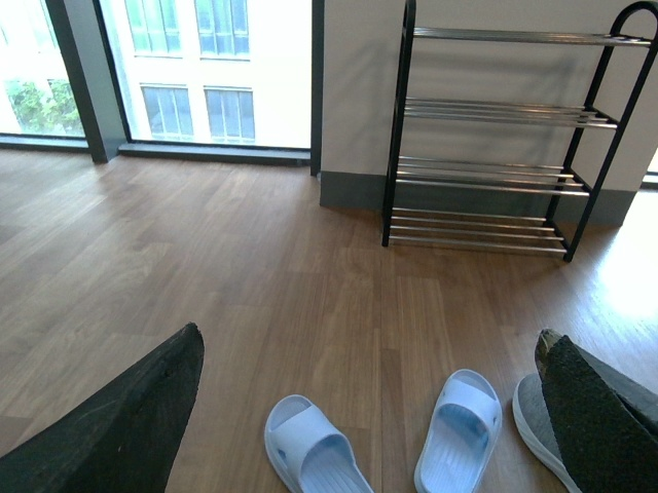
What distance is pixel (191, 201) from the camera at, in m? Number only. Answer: 1.330
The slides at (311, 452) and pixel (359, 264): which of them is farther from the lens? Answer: pixel (359, 264)
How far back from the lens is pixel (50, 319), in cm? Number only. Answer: 84.9
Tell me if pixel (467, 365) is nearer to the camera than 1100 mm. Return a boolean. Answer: true
